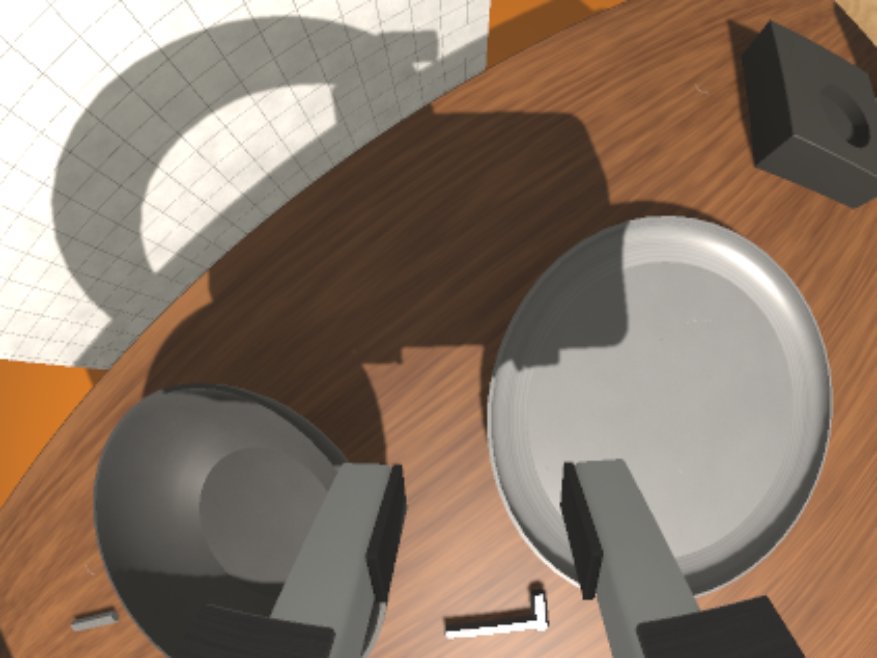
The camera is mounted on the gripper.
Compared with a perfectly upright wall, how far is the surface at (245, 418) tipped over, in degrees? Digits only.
41
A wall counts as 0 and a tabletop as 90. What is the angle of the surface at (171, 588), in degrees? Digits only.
30
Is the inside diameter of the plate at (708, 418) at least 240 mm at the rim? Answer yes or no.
No
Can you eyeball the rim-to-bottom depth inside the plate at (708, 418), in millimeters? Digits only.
11
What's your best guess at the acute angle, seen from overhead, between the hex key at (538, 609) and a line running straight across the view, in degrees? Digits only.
6
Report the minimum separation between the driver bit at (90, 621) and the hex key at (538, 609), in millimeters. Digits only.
166
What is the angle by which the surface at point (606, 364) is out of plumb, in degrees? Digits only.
90
